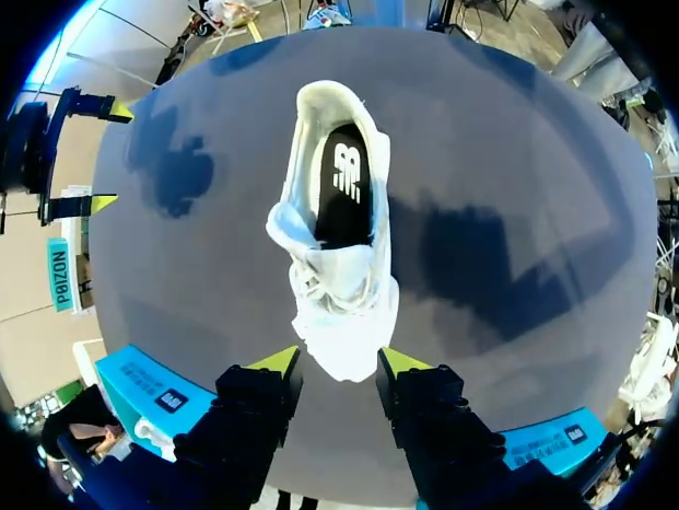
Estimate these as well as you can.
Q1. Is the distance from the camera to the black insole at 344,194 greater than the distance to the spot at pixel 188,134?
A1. No

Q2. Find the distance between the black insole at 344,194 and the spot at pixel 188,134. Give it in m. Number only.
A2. 0.312

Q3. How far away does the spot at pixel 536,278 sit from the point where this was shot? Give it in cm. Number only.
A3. 22.0

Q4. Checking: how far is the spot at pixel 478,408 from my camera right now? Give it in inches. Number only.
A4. 9.7

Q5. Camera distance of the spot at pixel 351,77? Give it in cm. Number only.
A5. 24.0

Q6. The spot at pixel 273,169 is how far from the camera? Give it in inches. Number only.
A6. 10.7

